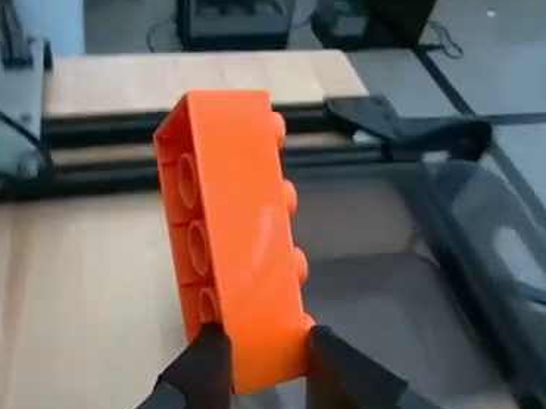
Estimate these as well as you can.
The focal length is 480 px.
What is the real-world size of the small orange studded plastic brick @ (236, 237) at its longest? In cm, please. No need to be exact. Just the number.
6
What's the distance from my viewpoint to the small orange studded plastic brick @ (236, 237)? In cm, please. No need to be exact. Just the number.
10
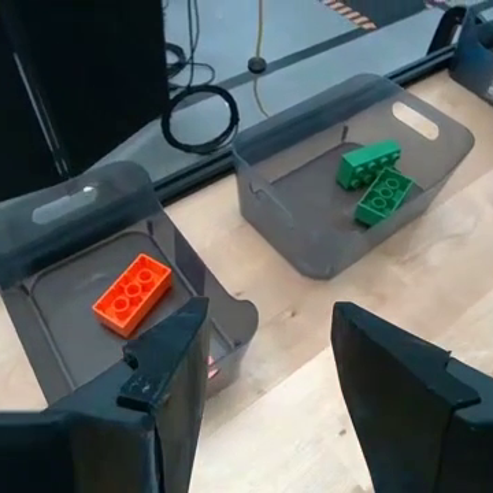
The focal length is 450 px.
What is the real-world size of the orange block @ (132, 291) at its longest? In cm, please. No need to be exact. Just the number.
7
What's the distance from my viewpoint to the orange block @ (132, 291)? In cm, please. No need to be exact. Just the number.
37
